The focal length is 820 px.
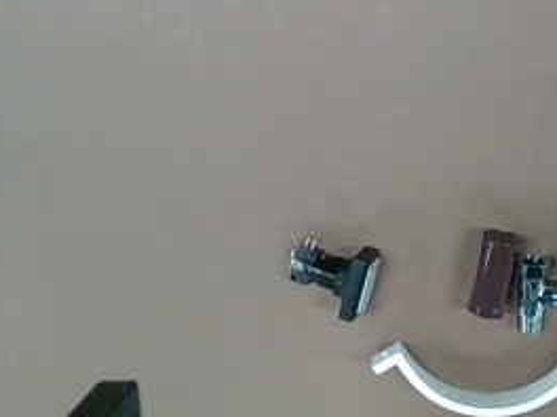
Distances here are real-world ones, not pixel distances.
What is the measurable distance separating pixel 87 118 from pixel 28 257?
12.7cm

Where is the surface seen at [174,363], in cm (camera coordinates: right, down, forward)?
(-8.0, 12.2, 69.8)

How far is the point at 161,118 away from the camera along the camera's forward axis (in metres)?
0.639

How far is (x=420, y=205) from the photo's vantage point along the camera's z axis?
61.1 centimetres

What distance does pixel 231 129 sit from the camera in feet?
2.063

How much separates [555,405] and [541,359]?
0.041 m

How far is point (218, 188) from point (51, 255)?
149 mm

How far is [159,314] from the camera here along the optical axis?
0.688 m

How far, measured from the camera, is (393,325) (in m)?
0.645

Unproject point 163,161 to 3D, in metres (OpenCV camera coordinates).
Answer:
(-0.085, -0.038, 0.649)

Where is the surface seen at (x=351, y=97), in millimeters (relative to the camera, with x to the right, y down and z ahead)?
(54, -82, 600)

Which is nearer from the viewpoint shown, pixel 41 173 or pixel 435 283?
pixel 435 283

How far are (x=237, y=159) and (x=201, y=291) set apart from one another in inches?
4.45

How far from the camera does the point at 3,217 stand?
0.694 m

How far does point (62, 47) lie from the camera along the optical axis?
2.102ft

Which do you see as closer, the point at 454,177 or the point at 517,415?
the point at 454,177

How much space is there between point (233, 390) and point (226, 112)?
0.228 metres

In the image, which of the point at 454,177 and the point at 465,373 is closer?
the point at 454,177

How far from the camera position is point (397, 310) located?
640 millimetres

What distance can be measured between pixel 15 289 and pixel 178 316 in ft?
0.437

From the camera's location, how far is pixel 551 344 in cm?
61.9
